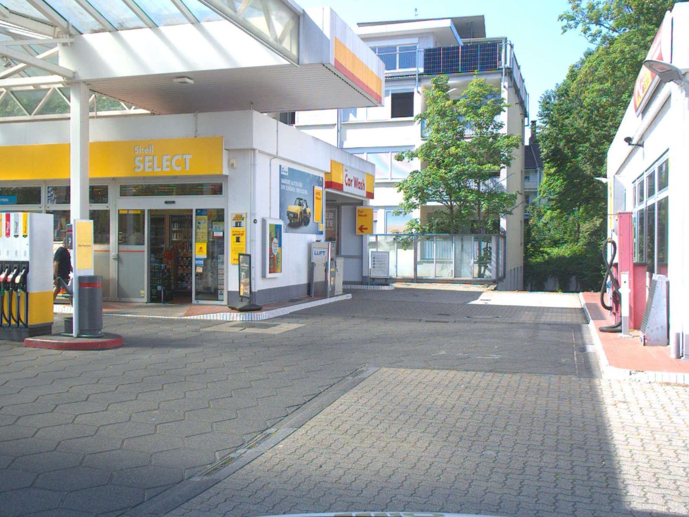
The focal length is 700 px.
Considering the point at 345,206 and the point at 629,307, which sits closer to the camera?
the point at 629,307

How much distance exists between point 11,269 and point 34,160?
22.4 ft

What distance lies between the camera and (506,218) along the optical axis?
31.7 m

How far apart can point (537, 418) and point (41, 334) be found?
7.81 metres

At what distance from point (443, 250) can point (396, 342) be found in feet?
62.2

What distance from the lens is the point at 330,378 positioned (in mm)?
8432

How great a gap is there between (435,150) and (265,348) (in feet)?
67.7

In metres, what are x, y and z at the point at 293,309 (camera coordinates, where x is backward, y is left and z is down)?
(-16.03, 1.19, 1.11)

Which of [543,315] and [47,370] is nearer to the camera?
[47,370]

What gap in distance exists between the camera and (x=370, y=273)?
81.8ft

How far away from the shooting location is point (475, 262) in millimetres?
32158

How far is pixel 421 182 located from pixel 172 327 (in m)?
17.1

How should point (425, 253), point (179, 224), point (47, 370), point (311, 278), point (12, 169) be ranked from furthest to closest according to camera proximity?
1. point (425, 253)
2. point (179, 224)
3. point (311, 278)
4. point (12, 169)
5. point (47, 370)

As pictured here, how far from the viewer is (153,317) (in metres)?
14.7

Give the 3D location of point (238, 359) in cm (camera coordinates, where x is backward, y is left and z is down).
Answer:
(-959, 145, 133)

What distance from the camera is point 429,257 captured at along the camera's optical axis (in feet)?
108

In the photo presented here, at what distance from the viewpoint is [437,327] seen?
13195 millimetres

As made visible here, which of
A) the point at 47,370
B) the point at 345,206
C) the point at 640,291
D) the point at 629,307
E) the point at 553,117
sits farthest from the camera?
the point at 553,117

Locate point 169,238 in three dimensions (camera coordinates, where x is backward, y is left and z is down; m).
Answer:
(-20.90, 5.26, -0.58)

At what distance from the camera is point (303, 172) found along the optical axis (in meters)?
18.8

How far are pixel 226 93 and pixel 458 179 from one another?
1459cm

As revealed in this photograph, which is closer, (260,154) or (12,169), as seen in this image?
(260,154)

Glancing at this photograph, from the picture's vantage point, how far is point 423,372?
8694 mm
